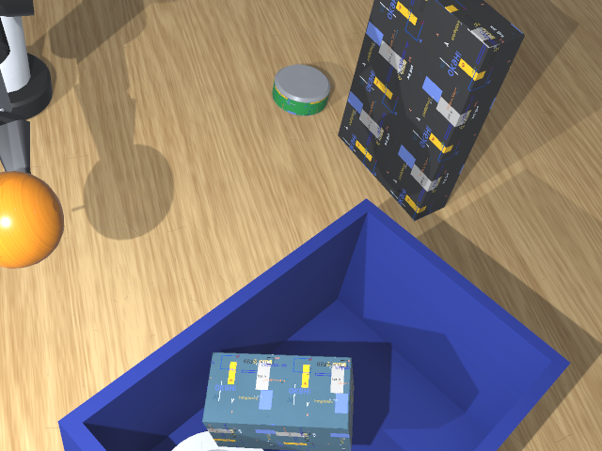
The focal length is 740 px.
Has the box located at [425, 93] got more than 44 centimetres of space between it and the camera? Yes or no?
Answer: Yes
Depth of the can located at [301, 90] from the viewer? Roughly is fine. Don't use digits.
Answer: One hundred nine centimetres
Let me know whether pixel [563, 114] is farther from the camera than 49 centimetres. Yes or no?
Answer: Yes
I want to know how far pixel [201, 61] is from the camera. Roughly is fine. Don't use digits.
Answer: One hundred fifteen centimetres
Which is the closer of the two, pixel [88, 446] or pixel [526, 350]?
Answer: Pixel [88, 446]
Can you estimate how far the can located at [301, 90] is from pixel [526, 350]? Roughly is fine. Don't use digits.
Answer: Fifty-four centimetres
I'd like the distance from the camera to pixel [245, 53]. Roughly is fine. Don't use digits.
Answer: One hundred eighteen centimetres
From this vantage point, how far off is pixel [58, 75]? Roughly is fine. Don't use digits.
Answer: One hundred eight centimetres
